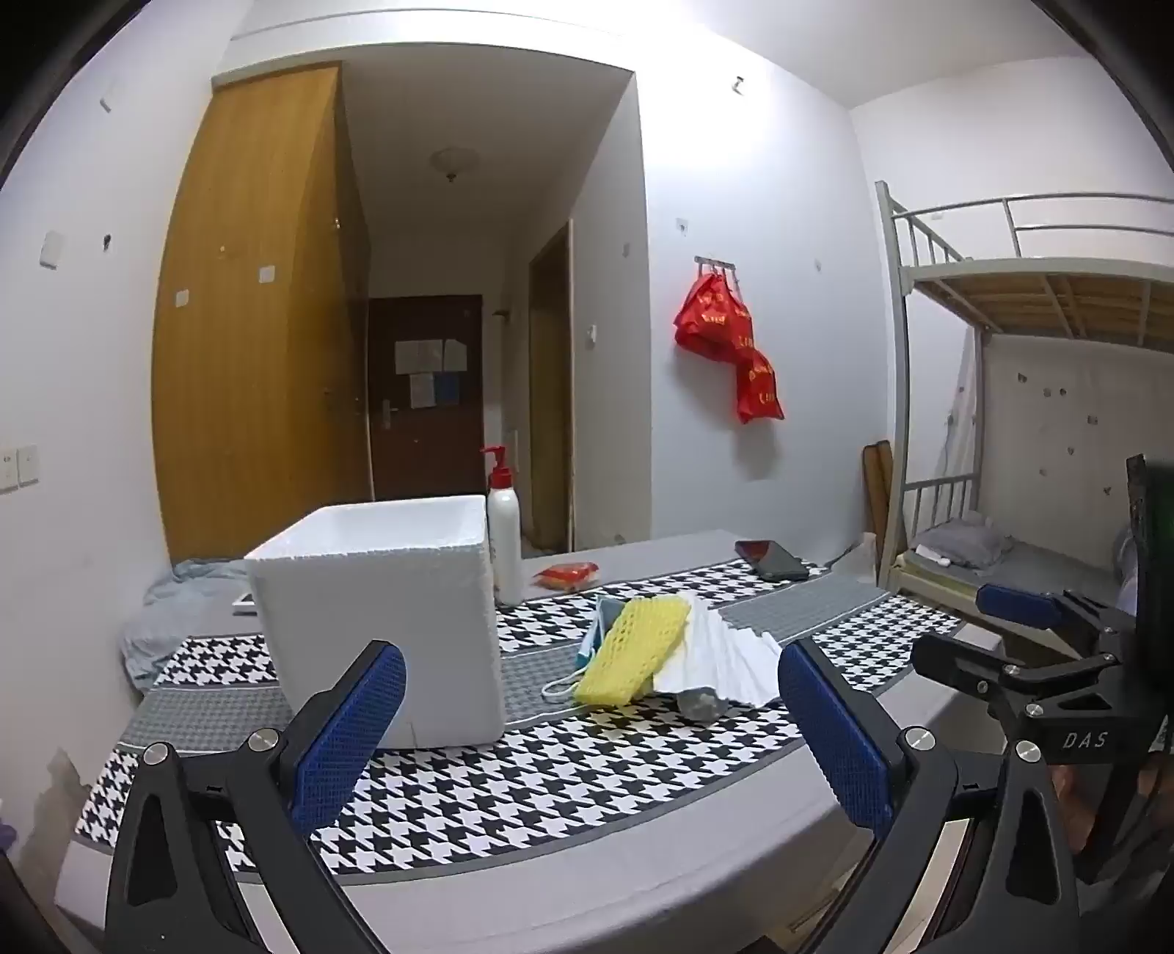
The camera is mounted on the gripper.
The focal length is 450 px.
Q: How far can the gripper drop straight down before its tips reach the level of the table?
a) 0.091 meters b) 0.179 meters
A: b)
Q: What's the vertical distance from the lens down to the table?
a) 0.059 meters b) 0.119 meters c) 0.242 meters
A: c)
